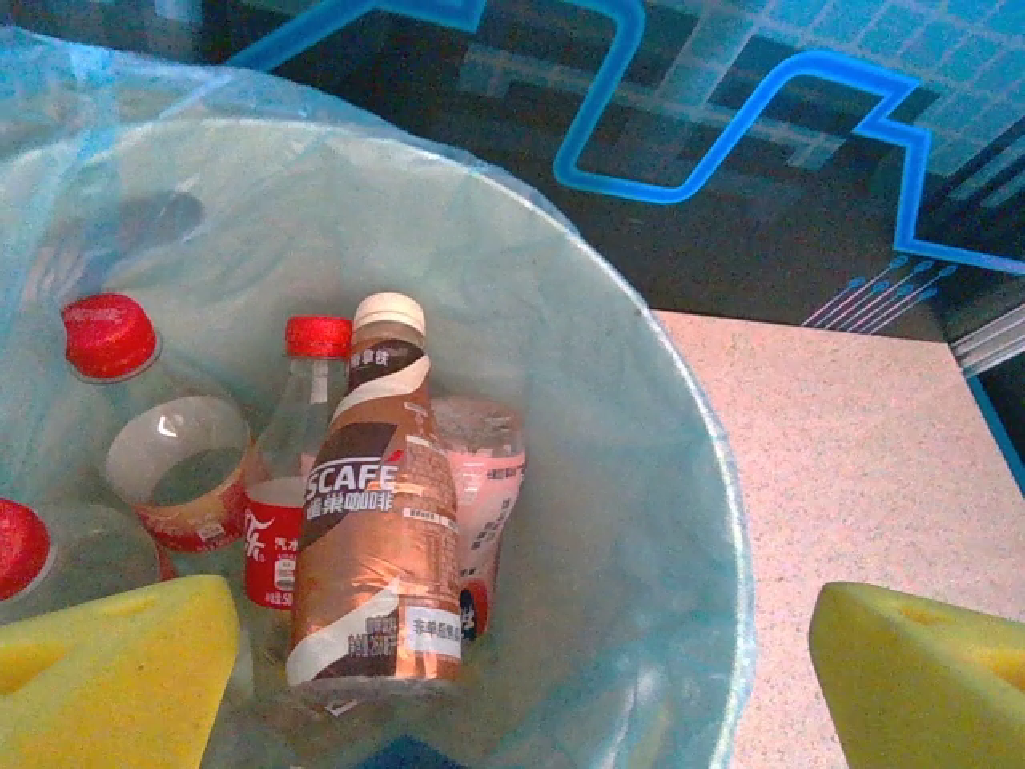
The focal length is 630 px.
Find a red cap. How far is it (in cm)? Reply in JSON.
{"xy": [112, 337], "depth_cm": 22.2}
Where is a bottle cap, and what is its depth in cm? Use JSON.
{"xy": [311, 335], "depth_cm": 27.6}
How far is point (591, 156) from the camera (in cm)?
46.9
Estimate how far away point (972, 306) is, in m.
0.745
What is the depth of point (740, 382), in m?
0.659
